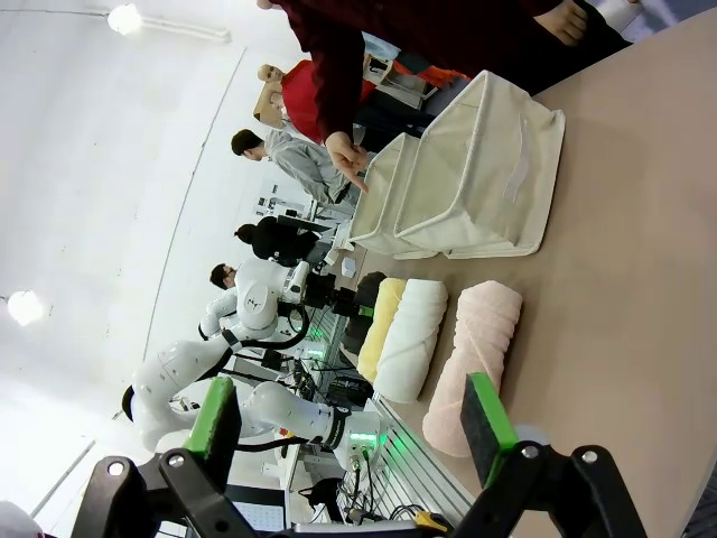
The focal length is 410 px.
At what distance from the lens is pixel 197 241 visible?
4.76 meters

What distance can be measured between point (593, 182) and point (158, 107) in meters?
5.33

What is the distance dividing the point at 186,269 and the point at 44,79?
3.37m

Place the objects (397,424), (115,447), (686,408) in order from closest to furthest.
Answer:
1. (686,408)
2. (397,424)
3. (115,447)

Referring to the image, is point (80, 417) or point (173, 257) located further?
point (173, 257)

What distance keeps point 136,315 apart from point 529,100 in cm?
510.9

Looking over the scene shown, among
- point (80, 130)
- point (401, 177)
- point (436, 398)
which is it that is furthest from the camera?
point (80, 130)

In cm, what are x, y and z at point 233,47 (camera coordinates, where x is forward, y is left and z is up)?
(458.6, 166.6, 302.9)

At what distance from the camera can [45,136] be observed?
3881 mm

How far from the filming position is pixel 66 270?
13.837 ft

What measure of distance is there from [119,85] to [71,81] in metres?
0.73

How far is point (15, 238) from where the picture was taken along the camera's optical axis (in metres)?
3.92

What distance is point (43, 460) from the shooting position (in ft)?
8.29

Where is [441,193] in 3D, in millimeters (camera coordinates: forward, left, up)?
(738, -155, 156)

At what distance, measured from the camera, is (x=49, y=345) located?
413.9 centimetres

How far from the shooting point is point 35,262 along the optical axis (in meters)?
4.06

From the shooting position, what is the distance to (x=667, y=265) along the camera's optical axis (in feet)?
0.96

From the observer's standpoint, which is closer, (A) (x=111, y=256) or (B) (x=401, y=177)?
(B) (x=401, y=177)

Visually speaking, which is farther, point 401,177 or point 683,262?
point 401,177

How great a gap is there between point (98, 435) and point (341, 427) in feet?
12.04

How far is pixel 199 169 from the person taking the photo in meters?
4.72

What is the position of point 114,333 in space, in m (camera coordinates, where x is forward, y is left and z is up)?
(4.451, 3.101, -0.720)

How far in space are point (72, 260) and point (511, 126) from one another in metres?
5.38
